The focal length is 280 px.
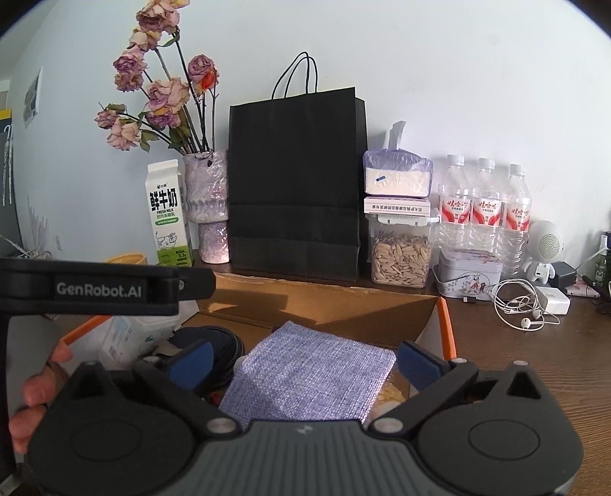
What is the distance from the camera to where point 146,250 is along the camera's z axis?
0.825 m

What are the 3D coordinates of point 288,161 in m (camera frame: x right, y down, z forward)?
(-0.031, -0.196, 0.461)

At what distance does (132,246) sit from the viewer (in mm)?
851

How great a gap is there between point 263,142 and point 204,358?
1.474 feet

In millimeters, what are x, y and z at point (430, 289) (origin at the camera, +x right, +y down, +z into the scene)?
(206, 24, 442)

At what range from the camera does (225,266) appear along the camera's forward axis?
579mm

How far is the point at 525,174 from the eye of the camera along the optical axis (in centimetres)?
39.9

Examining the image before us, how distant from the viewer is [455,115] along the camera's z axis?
1.358 ft

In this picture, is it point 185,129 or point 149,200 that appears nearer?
point 185,129

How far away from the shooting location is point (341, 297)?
304 mm

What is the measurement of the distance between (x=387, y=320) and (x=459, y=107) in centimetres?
42.8

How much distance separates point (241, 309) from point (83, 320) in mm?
296

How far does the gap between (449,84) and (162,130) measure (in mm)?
625

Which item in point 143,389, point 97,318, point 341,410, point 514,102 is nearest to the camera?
point 143,389

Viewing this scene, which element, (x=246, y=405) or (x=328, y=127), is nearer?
(x=246, y=405)

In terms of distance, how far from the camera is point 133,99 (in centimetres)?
64.1

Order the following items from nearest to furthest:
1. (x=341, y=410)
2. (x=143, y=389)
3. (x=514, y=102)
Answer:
(x=143, y=389), (x=341, y=410), (x=514, y=102)

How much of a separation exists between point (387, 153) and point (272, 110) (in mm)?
225

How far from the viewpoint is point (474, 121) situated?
40.5cm

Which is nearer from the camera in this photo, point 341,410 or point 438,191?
point 341,410

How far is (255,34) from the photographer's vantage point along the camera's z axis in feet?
1.531

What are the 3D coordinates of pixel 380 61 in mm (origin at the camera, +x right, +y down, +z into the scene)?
(143, -415, 421)

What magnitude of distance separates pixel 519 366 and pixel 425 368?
0.037m
